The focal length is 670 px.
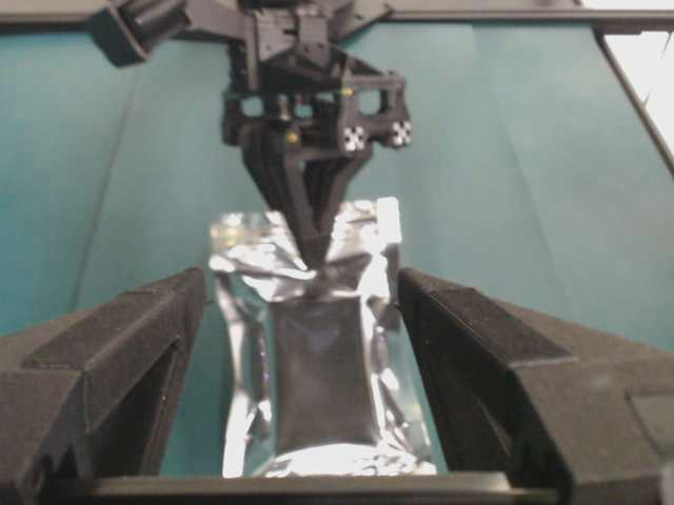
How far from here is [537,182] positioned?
0.540 meters

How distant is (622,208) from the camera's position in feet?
1.710

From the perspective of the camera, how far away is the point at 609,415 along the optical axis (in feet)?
0.245

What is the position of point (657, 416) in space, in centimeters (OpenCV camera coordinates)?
(3.7, 1.9, 7.4)

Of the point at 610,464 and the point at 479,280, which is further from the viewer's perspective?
the point at 479,280

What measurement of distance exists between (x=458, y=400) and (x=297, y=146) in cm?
24.3

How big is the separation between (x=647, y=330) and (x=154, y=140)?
40.8 cm

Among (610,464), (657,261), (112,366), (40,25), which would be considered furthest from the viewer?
(40,25)

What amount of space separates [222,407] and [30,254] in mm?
198

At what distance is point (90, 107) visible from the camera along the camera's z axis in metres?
0.606

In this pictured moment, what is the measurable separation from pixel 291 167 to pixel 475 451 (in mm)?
248

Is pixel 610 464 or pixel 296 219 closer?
pixel 610 464

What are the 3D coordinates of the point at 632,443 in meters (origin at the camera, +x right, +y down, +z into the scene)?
(0.032, 0.021, 0.070)

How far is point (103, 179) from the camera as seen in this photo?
540mm

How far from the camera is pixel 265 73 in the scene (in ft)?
1.115

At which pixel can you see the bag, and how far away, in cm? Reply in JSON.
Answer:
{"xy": [321, 359], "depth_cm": 38.8}

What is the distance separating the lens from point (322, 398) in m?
0.378

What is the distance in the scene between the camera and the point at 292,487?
69mm
